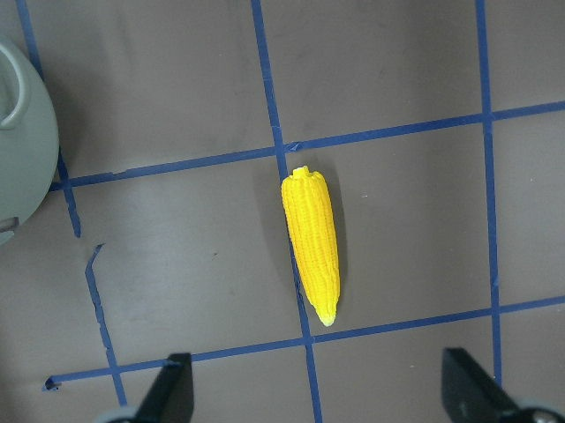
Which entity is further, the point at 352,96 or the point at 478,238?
the point at 478,238

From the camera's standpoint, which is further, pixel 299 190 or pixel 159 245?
pixel 159 245

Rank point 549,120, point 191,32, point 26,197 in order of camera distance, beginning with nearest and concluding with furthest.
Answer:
point 26,197, point 191,32, point 549,120

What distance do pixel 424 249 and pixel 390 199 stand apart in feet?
0.248

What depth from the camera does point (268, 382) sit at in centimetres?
52.5

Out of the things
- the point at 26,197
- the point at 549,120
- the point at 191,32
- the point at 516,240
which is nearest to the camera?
the point at 26,197

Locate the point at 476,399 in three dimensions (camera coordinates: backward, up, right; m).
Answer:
(-0.119, -0.055, 0.056)

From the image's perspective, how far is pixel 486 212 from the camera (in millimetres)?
485

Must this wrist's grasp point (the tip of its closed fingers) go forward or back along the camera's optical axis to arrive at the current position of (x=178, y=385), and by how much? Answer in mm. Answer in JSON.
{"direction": "back", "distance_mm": 33}

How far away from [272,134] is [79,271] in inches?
11.05

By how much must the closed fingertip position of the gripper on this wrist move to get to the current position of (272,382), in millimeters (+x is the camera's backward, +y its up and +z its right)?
(-365, -162, -27)

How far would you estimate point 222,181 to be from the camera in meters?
0.469

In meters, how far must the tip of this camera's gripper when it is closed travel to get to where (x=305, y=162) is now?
0.327

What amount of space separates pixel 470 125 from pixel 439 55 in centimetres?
8.6

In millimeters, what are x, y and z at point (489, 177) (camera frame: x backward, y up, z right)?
(-476, 39, 238)

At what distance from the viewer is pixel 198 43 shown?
1.431 ft

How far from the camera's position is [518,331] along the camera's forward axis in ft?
1.705

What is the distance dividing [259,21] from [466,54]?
226 millimetres

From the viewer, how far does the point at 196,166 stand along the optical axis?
18.26 inches

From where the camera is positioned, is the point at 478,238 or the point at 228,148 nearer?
the point at 228,148

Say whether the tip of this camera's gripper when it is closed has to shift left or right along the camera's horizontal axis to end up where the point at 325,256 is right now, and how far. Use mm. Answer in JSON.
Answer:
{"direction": "right", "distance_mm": 33}

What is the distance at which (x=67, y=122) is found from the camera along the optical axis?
44.9cm

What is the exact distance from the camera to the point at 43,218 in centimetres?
47.1

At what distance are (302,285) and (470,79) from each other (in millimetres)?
302

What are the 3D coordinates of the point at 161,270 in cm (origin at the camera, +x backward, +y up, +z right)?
(-48.9, -7.0, -14.6)

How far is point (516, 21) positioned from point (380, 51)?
151mm

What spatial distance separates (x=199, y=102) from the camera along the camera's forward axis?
0.449 meters
